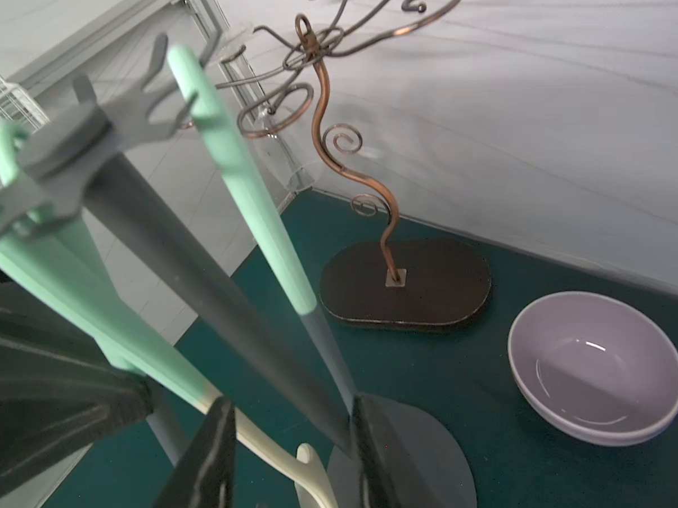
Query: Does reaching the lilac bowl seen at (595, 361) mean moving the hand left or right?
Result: Right for the lilac bowl seen at (595, 361).
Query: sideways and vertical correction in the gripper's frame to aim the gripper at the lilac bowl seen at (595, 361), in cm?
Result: Move 28.2 centimeters right and 19.2 centimeters down.
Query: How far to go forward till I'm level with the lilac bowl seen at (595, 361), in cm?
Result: Something like 19.1 centimeters.
